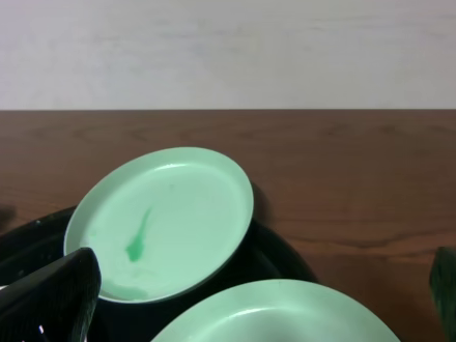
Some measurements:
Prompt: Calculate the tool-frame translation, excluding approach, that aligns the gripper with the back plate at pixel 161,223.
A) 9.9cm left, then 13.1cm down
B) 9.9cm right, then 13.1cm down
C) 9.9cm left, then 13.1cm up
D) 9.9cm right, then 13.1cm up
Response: A)

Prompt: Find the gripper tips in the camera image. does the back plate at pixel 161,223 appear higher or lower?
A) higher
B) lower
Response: A)

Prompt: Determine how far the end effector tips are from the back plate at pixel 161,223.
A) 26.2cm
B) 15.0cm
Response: A)

